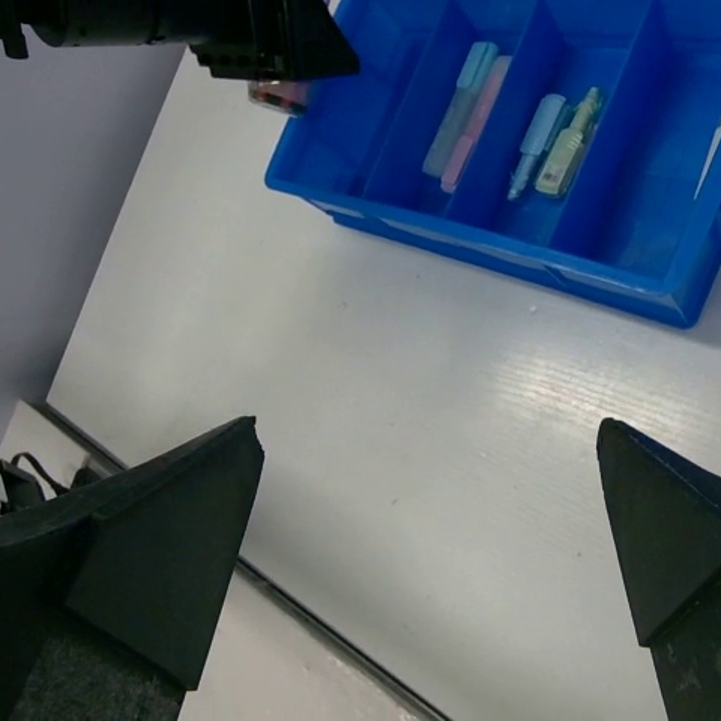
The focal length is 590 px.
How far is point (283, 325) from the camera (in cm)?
55.0
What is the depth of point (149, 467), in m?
0.10
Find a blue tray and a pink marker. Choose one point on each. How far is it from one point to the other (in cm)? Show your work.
Blue tray: pixel (633, 244), depth ≈ 39.2 cm
Pink marker: pixel (488, 96), depth ≈ 46.0 cm
Gap across the image ≈ 15.8 cm
Depth gap = 46.0 - 39.2 = 6.8 cm
Distance = sqrt(gap across the image^2 + depth gap^2) = sqrt(15.8^2 + 6.8^2) = 17.2 cm
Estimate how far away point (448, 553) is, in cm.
41.5
